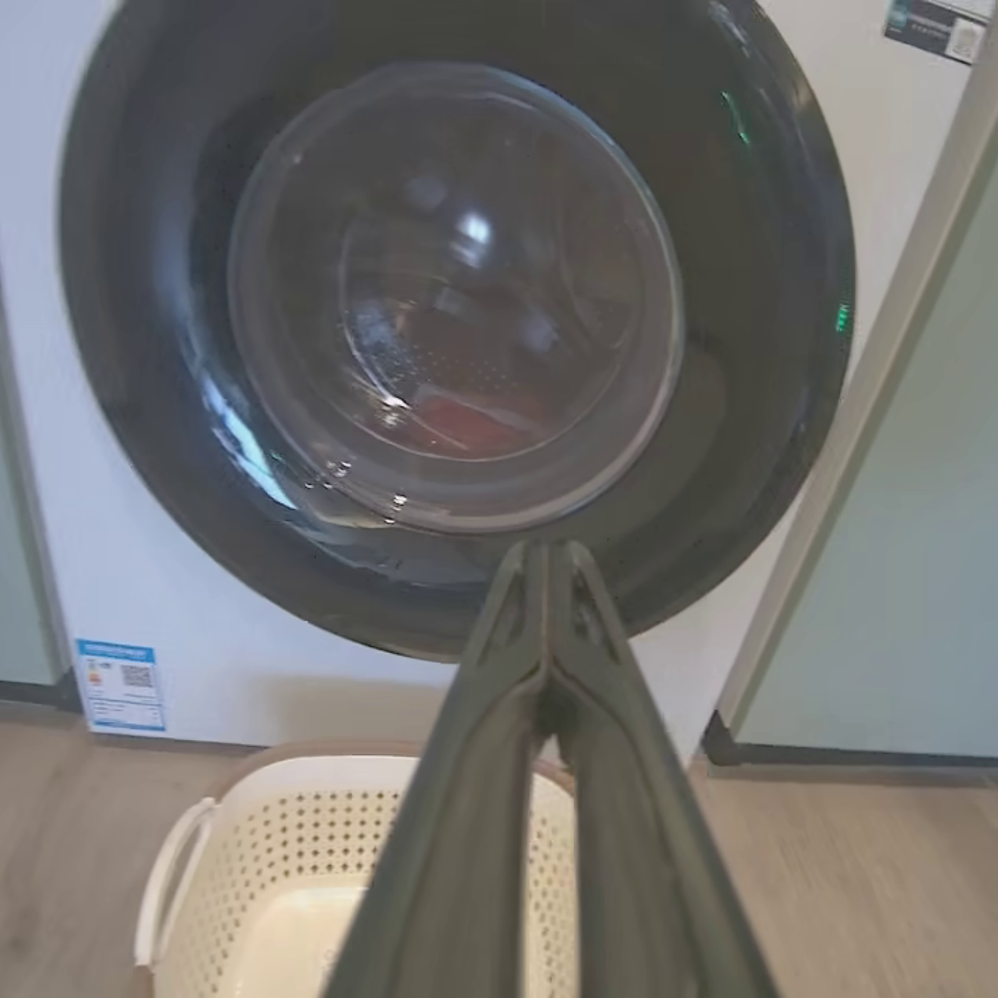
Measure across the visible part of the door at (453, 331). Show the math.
True size ≈ 49.5 cm
Edge pixels: (75, 331), (848, 331)
Size in the image = 848 − 75 = 773 px
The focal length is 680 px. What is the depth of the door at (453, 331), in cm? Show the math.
Distance from the camera = focal length × true size ÷ size in the image = 680 × 49.5 ÷ 773 = 43.5 cm
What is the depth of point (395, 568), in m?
0.55
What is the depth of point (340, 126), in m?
0.43
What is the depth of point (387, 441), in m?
0.55
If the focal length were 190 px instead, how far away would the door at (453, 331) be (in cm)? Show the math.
Distance from the camera = focal length × true size ÷ size in the image = 190 × 49.5 ÷ 773 = 12.2 cm
